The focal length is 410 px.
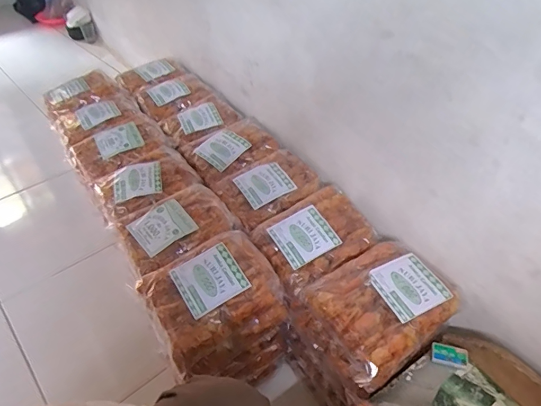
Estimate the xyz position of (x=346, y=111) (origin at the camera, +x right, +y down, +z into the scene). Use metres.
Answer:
(0.135, -0.163, 0.729)

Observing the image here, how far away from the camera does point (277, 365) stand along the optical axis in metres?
0.808

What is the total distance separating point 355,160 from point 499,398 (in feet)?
1.445

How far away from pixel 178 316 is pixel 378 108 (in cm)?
45.5

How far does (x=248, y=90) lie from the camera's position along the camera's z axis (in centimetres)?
102.1

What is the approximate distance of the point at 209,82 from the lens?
4.053 feet

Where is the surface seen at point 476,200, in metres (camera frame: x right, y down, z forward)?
(0.286, -0.004, 0.573)

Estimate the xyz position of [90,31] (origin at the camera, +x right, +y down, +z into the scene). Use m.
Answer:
(-0.959, -0.912, 2.157)

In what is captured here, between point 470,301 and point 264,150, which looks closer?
point 470,301

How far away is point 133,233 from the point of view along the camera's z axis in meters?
0.740

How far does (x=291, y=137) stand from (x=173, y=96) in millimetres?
396

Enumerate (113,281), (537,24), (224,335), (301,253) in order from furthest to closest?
(113,281) > (301,253) > (224,335) > (537,24)

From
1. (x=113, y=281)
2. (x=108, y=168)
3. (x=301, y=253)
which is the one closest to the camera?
(x=301, y=253)

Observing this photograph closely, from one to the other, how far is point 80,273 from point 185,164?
0.416 meters

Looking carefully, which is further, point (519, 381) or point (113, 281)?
point (113, 281)

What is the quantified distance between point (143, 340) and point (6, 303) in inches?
13.62

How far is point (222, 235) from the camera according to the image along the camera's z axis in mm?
704

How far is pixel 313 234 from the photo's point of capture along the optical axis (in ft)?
2.369

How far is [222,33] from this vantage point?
1.065 m

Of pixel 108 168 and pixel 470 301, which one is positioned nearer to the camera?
pixel 470 301

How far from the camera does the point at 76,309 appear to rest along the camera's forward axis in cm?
104.3

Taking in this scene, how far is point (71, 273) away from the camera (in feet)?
3.339

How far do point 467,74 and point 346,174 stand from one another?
32.6 cm
